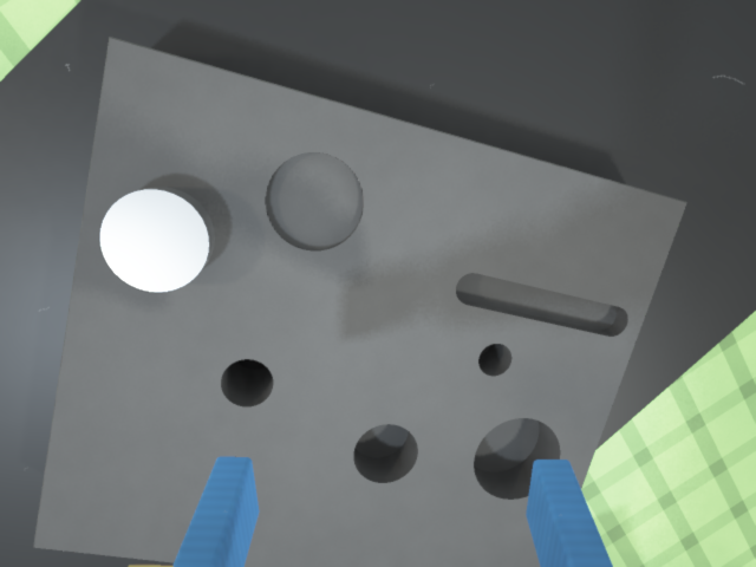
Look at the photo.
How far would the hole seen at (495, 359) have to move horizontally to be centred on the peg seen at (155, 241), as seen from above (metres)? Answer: about 0.135 m
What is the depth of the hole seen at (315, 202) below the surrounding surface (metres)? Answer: about 0.004 m
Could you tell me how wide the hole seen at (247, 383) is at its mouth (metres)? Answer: about 0.020 m
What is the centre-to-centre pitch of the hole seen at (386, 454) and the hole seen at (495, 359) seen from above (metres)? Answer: about 0.059 m
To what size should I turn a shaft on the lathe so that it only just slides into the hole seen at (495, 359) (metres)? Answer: about 0.014 m
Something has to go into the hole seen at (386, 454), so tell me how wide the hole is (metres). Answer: about 0.027 m
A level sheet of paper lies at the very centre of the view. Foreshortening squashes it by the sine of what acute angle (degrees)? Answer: about 74°
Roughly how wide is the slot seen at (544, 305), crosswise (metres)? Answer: about 0.013 m
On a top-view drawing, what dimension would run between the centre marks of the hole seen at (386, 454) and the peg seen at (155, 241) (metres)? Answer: about 0.121 m
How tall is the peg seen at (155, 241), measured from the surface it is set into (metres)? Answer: about 0.013 m
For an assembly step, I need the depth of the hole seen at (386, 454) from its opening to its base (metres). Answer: about 0.020 m
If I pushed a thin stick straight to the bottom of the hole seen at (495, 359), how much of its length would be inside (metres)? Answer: about 0.023 m
